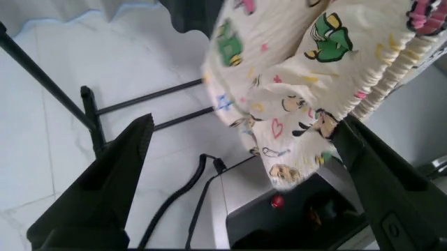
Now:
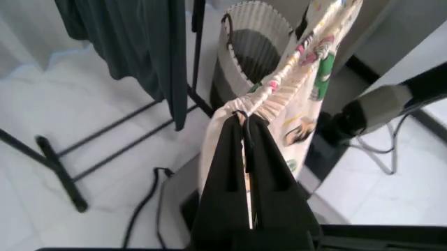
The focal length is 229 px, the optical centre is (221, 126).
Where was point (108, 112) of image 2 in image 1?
[163, 77]
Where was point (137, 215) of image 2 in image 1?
[167, 208]
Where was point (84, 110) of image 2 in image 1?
[138, 69]
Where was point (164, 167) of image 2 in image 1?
[215, 157]
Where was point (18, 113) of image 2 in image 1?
[73, 60]
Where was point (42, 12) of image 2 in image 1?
out of view
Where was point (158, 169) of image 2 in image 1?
[207, 157]
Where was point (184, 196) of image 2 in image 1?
[237, 206]
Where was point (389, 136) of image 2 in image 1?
out of view
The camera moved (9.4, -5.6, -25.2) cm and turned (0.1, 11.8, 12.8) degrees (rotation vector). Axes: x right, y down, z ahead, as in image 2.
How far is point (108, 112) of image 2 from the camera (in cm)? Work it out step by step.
Match in image 1: (163, 77)
Lens distortion: small
With the camera's turn undone = (163, 77) rotated by (-0.1, -11.8, -12.8) degrees = (99, 94)
Disparity in y = 94 − 112 = -18 px
Pixels from centre = 94 − 126 = -32 px
Depth = (focal length × move down − pixels from centre × move ahead) / disparity = (229 × (-5.6) − (-32) × (-25.2)) / (-18) = (-1282.4 − 806.4) / (-18) = -2088.8 / (-18) = 116.0 cm
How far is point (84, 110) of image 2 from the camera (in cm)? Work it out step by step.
Match in image 1: (138, 69)
Lens distortion: small
With the camera's turn undone = (138, 69) rotated by (-0.1, -11.8, -12.8) degrees = (68, 91)
Disparity in y = 91 − 110 = -19 px
Pixels from centre = 91 − 126 = -35 px
Depth = (focal length × move down − pixels from centre × move ahead) / disparity = (229 × (-5.6) − (-35) × (-25.2)) / (-19) = (-1282.4 − 882) / (-19) = -2164.4 / (-19) = 113.9 cm
